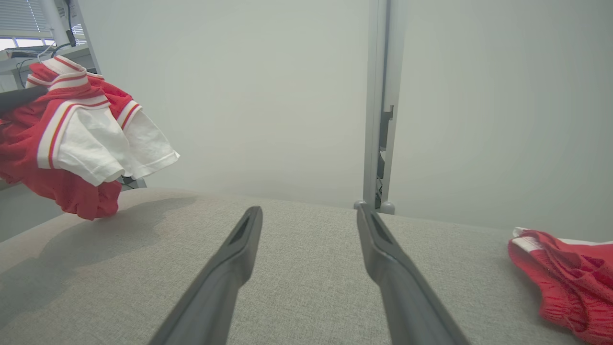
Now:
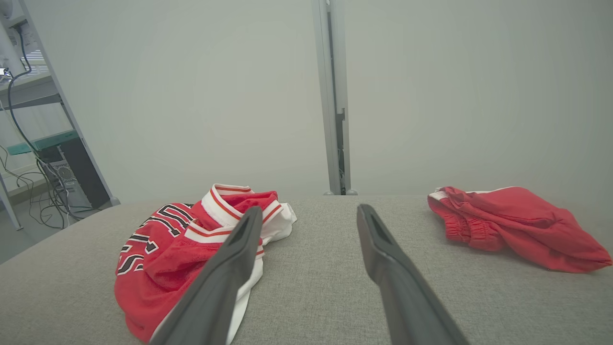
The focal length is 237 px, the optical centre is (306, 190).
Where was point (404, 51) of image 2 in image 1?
[480, 41]
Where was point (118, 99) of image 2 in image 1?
[149, 77]
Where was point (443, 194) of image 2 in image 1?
[534, 243]
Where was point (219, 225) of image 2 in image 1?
hidden
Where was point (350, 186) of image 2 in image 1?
[387, 198]
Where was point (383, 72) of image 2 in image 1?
[448, 65]
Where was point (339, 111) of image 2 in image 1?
[386, 108]
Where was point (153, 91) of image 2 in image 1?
[184, 71]
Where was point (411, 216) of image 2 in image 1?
[479, 265]
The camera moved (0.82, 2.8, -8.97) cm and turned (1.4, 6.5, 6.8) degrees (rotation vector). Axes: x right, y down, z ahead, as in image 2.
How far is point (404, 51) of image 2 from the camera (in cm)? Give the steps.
Same point in image 1: (480, 41)
Lens distortion: too large to triangulate
Estimated depth ~ 58.3 cm
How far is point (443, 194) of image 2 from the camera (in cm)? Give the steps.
Same point in image 1: (534, 243)
Lens distortion: too large to triangulate
Estimated depth ~ 34.4 cm
